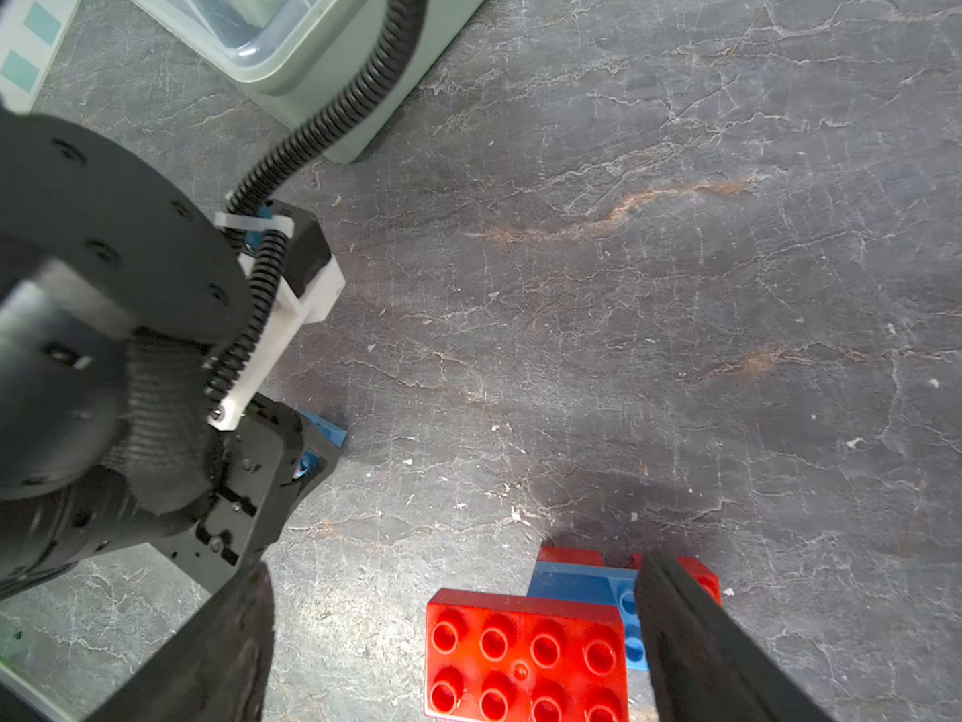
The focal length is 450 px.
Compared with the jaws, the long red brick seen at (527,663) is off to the right.
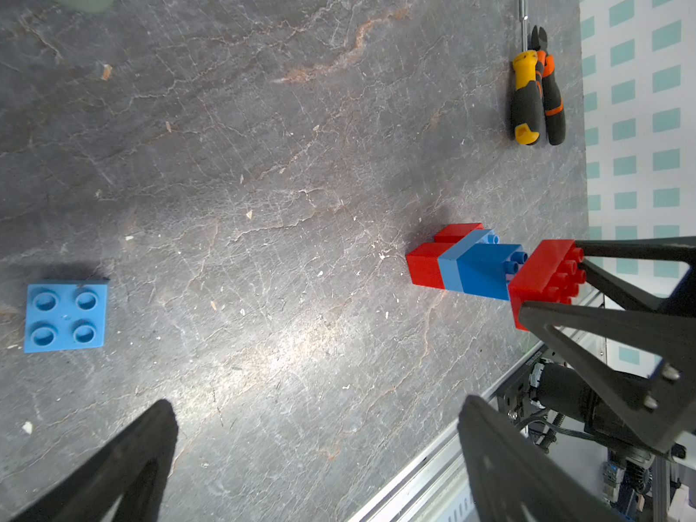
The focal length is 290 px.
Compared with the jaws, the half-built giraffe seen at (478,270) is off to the right.
